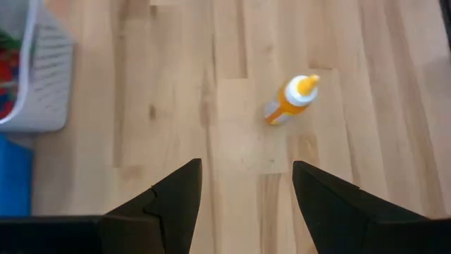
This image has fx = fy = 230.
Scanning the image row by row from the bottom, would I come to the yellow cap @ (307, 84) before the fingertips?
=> no
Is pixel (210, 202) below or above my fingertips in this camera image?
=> below
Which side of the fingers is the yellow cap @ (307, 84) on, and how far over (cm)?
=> right by 6.0
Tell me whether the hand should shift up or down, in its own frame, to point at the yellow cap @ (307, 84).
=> up
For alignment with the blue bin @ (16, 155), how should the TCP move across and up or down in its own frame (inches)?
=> left by 9.1, then down by 2.0
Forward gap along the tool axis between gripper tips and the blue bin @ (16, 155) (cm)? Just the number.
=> 11.4
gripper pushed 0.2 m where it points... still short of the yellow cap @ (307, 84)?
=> no
